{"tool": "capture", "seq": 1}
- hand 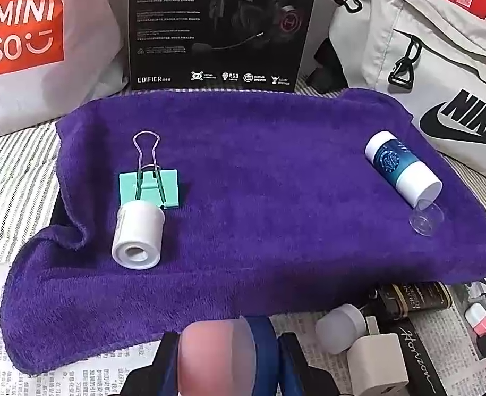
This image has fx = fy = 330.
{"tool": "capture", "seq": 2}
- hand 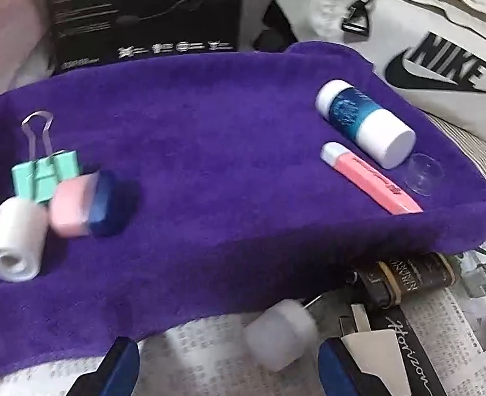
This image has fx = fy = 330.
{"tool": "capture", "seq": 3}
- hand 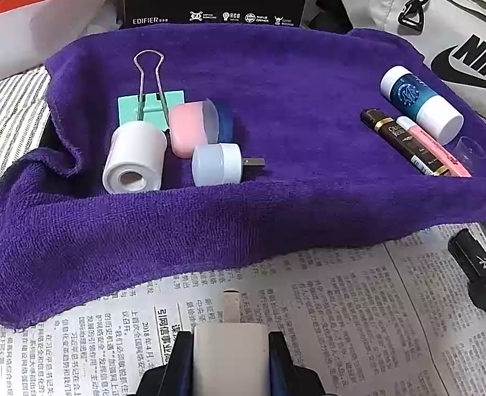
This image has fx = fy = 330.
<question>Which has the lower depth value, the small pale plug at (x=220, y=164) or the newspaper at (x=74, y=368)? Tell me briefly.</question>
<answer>Should be the newspaper.</answer>
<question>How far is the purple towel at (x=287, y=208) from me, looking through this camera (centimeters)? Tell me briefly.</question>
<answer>Somewhere near 13.5 centimetres.</answer>
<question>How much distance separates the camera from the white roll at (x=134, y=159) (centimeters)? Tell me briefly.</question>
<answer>The camera is 14.2 centimetres from the white roll at (x=134, y=159).</answer>
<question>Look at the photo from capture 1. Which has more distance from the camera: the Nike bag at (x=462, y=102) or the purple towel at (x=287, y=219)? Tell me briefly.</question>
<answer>The Nike bag, it's more distant.</answer>
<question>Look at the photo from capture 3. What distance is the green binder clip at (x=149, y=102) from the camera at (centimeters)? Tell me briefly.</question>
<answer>I'd estimate 19.0 centimetres.</answer>
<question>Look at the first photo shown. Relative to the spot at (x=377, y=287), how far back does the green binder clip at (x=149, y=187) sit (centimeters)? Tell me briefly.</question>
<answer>4.6 centimetres, approximately.</answer>
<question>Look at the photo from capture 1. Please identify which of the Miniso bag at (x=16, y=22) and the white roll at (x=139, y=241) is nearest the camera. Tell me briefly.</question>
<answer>The white roll is nearer the lens.</answer>
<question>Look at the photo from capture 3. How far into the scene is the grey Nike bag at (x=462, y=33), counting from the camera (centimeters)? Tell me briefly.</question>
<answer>27.7 centimetres from the camera.</answer>
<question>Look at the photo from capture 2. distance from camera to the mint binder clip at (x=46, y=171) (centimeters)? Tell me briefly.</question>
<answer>16.5 centimetres or so.</answer>
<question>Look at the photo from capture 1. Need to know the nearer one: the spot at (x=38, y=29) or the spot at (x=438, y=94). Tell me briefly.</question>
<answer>The spot at (x=38, y=29) is closer.</answer>
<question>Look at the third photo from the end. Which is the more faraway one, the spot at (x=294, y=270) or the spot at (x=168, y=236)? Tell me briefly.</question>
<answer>It's the spot at (x=168, y=236).</answer>
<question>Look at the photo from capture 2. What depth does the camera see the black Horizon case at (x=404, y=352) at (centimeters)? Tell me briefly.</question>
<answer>I'd estimate 11.6 centimetres.</answer>
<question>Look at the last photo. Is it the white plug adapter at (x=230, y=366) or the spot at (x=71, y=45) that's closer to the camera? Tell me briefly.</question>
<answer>The white plug adapter at (x=230, y=366) is nearer the lens.</answer>
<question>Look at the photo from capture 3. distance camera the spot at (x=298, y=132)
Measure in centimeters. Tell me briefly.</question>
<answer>I'd estimate 21.4 centimetres.</answer>
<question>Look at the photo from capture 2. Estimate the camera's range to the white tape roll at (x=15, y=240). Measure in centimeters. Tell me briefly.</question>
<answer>About 11.9 centimetres from the camera.</answer>
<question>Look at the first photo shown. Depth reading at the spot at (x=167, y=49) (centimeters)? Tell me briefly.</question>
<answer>Roughly 34.9 centimetres.</answer>
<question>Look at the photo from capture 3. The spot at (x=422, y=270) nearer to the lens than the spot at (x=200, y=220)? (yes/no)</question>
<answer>No.</answer>
